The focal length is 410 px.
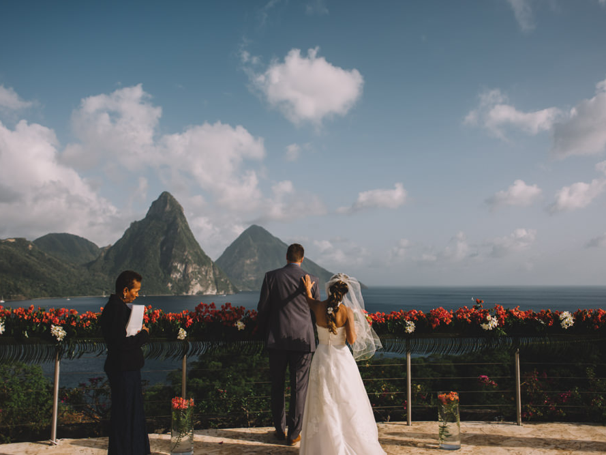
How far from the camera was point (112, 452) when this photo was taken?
12.4 ft

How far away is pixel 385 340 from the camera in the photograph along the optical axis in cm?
543

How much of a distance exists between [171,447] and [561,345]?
5128 millimetres

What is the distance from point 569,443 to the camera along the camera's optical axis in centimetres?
475

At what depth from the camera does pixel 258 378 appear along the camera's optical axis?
967 centimetres

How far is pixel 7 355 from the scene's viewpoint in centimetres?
480

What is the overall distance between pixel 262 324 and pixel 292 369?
24.9 inches

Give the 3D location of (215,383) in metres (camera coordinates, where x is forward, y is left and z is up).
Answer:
(6.65, 1.42, -2.54)

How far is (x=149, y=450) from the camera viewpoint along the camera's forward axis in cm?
396

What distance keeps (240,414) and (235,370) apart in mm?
4531

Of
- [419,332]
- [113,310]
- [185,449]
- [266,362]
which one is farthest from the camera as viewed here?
[266,362]

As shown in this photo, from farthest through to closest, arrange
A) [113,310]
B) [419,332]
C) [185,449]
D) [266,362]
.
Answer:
[266,362] > [419,332] > [185,449] > [113,310]

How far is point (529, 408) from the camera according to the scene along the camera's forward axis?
573 centimetres

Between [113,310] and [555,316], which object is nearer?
[113,310]

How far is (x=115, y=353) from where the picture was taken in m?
3.72

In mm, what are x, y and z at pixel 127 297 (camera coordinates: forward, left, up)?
(3700, 1575, -632)

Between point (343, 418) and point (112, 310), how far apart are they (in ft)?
7.84

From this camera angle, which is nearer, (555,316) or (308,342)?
(308,342)

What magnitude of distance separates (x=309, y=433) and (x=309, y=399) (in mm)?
310

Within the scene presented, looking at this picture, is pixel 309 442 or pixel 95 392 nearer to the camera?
pixel 309 442

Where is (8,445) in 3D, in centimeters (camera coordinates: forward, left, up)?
(485, 345, -256)

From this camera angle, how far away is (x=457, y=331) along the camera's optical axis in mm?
5478

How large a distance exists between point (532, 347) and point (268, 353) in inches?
142
